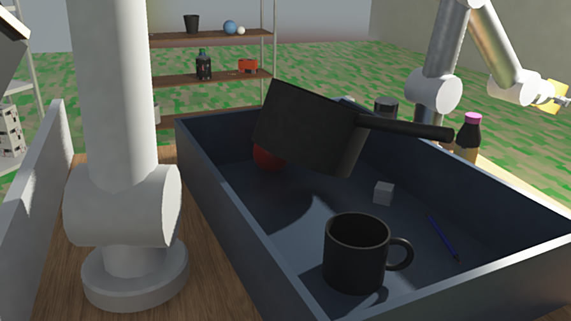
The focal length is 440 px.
1. How far away from the viewer does the block seen at [383, 193] sit?
A) 170.6cm
B) 81.8cm
C) 39.2cm
D) 356.0cm
B) 81.8cm
2. how far is it the pot seen at [325, 129] to the pen seen at [442, 236]
A) 58.2cm
B) 26.1cm
C) 39.0cm
B) 26.1cm
3. What distance is pixel [536, 165] from the camera at?
A) 1071.7cm
B) 509.4cm
C) 242.1cm
C) 242.1cm
4. Depth-wise, the mug seen at [357, 262] or the pot seen at [325, 129]: which comes first?
A) the mug
B) the pot
A) the mug
5. Guess how far the pen seen at [442, 236] is from the lens.
A) 168.2cm
B) 72.7cm
C) 47.8cm
D) 110.6cm
B) 72.7cm
6. Is the distance from the camera to pixel [508, 319] greater than the distance to pixel [177, 239]?
A) No
B) Yes
A) No
7. distance camera pixel [81, 251]
A) 35.0cm
B) 68.7cm
B) 68.7cm
